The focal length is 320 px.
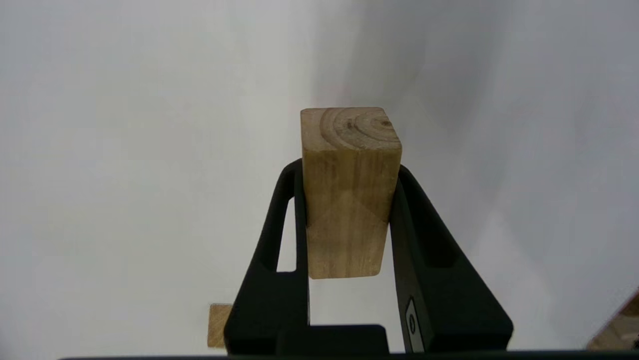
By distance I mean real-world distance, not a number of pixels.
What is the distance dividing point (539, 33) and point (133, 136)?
0.23 m

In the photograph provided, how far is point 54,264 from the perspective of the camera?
0.27 m

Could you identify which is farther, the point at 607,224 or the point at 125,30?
the point at 607,224

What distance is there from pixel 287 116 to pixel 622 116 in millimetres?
170

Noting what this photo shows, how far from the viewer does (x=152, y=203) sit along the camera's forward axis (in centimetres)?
22.4

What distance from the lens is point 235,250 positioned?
0.783 feet

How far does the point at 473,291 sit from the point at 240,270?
0.685 ft

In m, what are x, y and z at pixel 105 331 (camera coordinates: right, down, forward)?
(-0.221, 0.148, 0.322)

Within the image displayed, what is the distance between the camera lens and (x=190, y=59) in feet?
0.55

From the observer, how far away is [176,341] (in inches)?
12.41

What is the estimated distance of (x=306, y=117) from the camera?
0.11 metres

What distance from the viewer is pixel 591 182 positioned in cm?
17.9

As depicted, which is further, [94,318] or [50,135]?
[94,318]

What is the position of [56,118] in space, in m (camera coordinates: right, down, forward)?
(-0.165, -0.040, 0.197)

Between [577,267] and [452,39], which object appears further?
[577,267]

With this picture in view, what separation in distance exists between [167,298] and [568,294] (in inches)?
12.40

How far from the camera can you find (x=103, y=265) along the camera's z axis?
0.27 metres
